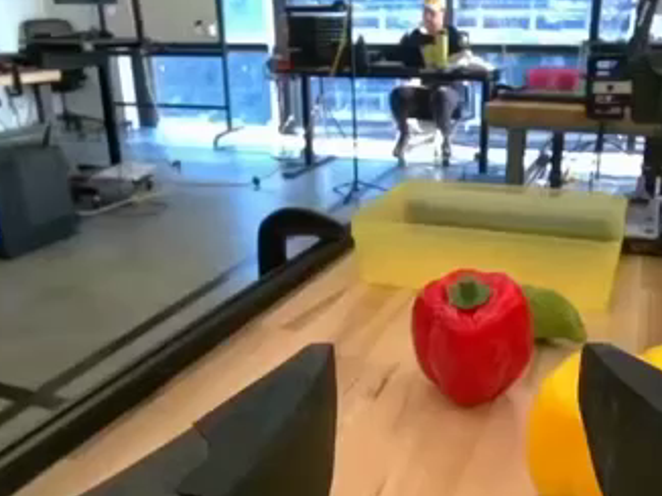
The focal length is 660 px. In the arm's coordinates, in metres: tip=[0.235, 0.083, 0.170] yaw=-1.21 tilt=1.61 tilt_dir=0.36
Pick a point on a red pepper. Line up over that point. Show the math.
Red pepper: pixel (470, 318)
Where the gripper would land: below the picture
Gap right in the picture ≈ 0.034 m
Gap up in the picture ≈ 0.288 m
Picture right, in the arm's axes = (cos(yaw), sin(yaw)) = (cos(-1.21), sin(-1.21)) = (0.353, -0.936)
Picture up, in the arm's axes = (-sin(yaw), cos(yaw)) = (0.936, 0.353)
Move = gap right × picture right + gap up × picture up = 0.034 × (0.353, -0.936) + 0.288 × (0.936, 0.353) = (0.282, 0.070) m
New position = tip + move = (0.235, 0.083) + (0.282, 0.070) = (0.517, 0.153) m
Distance to move = √(0.282² + 0.070²) = 0.291 m
Lined up to begin with (within 0.02 m)? 0.291 ≥ 0.02, so no
